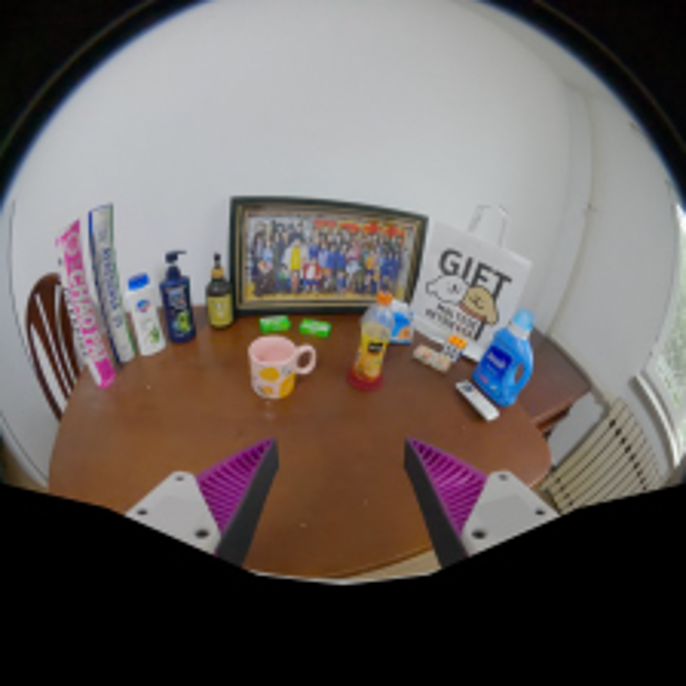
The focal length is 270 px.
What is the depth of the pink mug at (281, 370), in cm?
55.9
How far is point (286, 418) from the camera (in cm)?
49.8
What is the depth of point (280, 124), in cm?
54.8
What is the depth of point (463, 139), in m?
0.70
